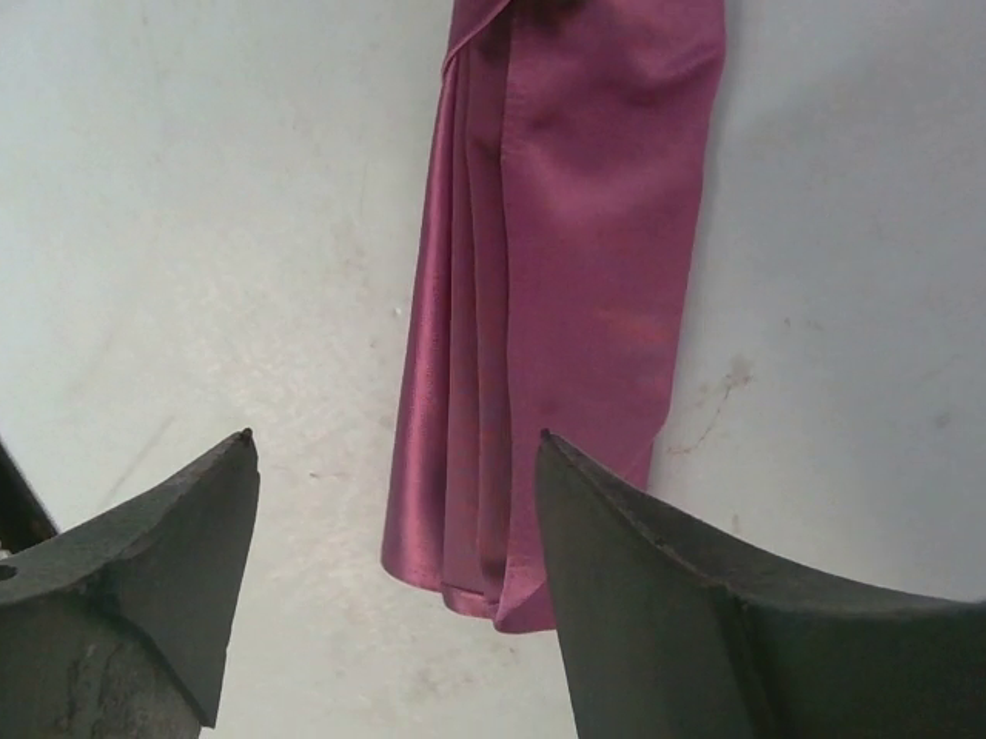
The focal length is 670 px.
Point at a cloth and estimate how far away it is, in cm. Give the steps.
Position in the image: (580, 85)
Edge pixels: (416, 285), (678, 326)
Span in the image = sqrt((678 - 416)**2 + (326 - 285)**2) = 265 px
Actual span ~ 9.0 cm
Distance from the camera = focal length * actual span / span in the image = 670 * 9.0 / 265 = 22.8 cm
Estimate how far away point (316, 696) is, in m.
0.279
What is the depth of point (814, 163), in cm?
21.9
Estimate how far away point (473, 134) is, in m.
0.218
